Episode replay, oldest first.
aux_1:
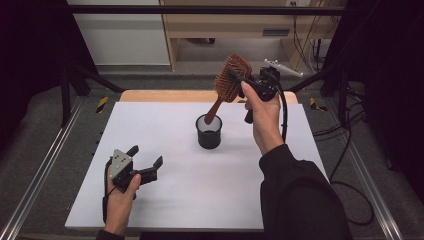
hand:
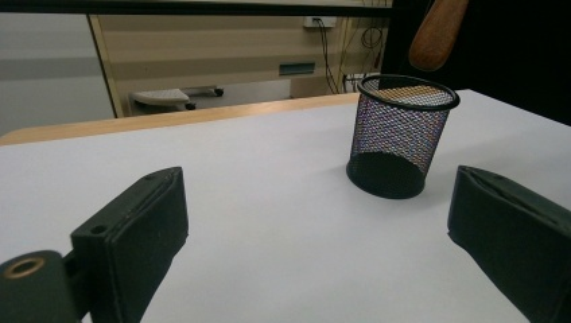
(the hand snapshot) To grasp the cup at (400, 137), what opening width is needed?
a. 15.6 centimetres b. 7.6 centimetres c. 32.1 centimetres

b.

